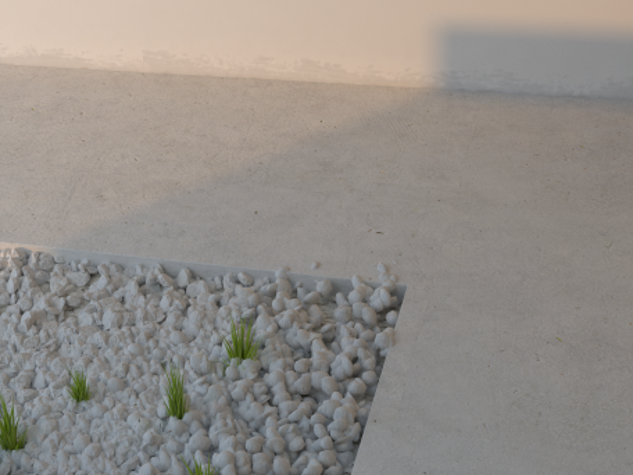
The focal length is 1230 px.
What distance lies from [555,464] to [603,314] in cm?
53

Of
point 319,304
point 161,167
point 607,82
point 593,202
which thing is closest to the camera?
point 319,304

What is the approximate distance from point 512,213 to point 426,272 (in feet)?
1.18

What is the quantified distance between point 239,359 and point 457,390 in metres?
0.48

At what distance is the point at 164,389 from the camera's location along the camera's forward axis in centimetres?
269

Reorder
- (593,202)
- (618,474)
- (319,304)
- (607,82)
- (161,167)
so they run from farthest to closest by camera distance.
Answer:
(607,82) > (161,167) > (593,202) > (319,304) > (618,474)

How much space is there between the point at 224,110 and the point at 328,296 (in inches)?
39.2

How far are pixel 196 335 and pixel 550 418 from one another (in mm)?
834

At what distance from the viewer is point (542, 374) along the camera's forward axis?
8.80 ft

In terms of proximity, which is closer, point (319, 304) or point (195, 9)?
point (319, 304)

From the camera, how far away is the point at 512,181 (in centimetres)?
339

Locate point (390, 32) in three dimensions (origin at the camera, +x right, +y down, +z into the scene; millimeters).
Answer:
(221, -623, 3822)

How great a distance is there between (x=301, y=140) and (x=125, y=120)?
0.58m

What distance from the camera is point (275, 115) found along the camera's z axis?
3771 millimetres

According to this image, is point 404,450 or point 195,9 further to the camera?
point 195,9

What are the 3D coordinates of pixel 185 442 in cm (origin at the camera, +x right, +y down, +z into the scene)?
(-27, 43, 254)

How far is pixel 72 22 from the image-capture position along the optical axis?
4.04m

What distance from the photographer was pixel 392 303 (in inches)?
116

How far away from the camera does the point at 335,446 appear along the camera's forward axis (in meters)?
2.54

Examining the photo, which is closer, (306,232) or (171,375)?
(171,375)

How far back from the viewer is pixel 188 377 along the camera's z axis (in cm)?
272

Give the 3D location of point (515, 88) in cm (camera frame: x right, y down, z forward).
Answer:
(60, -45, 383)

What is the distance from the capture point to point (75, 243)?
3.18 metres
